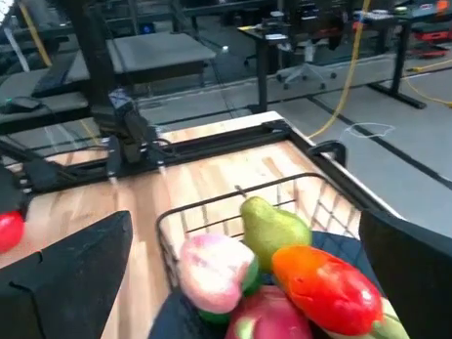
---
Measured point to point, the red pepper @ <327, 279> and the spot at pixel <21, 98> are 1.021 m apart.
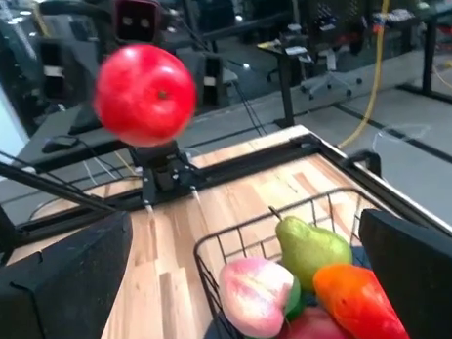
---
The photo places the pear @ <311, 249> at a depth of 0.353 m.
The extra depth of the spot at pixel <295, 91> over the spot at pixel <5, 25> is 0.873 m.
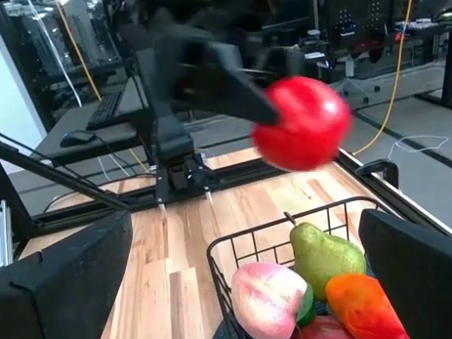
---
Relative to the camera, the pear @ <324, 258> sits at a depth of 0.349 m.
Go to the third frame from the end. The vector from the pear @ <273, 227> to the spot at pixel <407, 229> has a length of 0.274 m.
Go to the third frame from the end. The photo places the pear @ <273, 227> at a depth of 0.357 m.
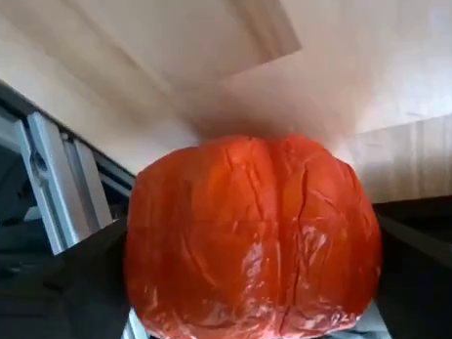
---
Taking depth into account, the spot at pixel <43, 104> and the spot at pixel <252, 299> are 0.105 m apart.
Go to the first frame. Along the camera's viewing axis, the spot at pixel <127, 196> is 0.629 m out.
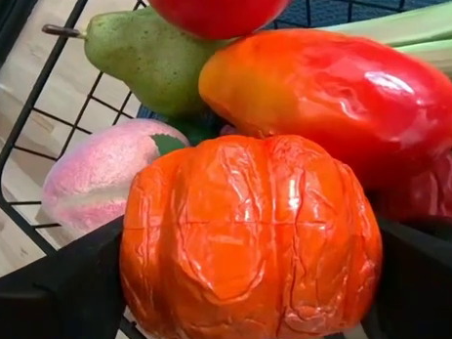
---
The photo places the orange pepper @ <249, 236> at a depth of 0.072 m.
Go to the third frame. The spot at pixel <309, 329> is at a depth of 0.313 m.
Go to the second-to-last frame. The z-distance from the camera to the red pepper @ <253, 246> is 0.068 m.
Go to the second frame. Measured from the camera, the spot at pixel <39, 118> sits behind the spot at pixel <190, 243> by 2.873 m.
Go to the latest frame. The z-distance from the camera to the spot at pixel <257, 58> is 0.128 m.
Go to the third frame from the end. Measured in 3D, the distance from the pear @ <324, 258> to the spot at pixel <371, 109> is 3.323 m.
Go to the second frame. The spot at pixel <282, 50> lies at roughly 2.419 m from the camera.
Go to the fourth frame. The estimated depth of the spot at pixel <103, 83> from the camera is 0.103 m.
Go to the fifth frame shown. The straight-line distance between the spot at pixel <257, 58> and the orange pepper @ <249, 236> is 0.083 m.
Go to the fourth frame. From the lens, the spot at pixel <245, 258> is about 0.068 m away.
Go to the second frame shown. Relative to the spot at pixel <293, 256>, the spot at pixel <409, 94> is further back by 2.864 m.
